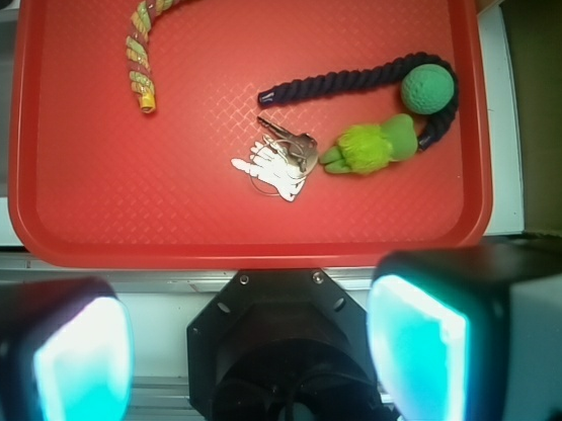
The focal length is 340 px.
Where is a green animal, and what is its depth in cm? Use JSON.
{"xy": [370, 145], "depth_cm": 25.5}
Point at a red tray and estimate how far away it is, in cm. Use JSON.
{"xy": [47, 229], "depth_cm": 27.8}
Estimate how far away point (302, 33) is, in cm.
29.3
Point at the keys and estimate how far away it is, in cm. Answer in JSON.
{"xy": [276, 163], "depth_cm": 28.4}
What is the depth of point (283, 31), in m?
0.293
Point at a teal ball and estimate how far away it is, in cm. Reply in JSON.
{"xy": [426, 88], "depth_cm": 25.4}
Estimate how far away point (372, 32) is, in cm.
29.4
